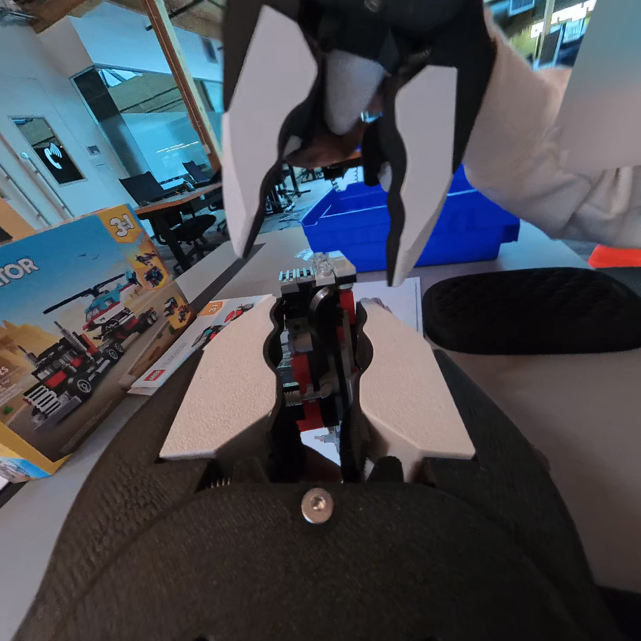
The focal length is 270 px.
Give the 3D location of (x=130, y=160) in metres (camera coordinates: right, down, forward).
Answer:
(-3.245, -2.737, 4.598)

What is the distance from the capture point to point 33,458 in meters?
0.248

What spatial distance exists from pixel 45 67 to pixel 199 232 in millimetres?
3778

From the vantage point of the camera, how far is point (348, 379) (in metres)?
0.131

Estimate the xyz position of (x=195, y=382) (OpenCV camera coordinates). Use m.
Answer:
(-0.037, 0.018, 0.080)

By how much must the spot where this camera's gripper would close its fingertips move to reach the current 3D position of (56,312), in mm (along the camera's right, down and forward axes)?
(-266, 2, 128)

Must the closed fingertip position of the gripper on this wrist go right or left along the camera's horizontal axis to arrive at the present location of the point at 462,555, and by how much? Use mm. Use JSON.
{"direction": "right", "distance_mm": 24}

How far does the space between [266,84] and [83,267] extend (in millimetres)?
312

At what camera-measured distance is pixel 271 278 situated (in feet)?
1.713

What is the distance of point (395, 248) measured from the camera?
12.5 centimetres

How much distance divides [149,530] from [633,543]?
0.723 feet

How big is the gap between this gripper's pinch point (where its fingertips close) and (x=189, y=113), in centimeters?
509.4

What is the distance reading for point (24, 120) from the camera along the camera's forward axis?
352.2 cm

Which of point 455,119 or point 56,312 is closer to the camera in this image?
point 455,119

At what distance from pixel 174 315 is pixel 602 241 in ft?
1.736

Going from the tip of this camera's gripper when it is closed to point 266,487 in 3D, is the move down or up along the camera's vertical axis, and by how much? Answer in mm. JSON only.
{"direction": "down", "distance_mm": 42}

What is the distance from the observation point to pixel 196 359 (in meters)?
0.089

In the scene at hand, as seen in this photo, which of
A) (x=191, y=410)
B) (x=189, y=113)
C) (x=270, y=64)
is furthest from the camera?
(x=189, y=113)

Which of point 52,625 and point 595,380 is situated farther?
point 595,380

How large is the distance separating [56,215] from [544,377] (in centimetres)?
547.3

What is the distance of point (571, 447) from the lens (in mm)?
175

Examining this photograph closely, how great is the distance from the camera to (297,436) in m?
0.115

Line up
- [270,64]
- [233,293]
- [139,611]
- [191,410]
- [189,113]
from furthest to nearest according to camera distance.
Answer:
[189,113], [233,293], [270,64], [191,410], [139,611]

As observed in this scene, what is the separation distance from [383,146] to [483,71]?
46 mm

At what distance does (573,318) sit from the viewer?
234 millimetres

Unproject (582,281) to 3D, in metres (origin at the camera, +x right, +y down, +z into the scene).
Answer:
(0.261, -0.039, 0.269)

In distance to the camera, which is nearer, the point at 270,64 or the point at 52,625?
the point at 52,625
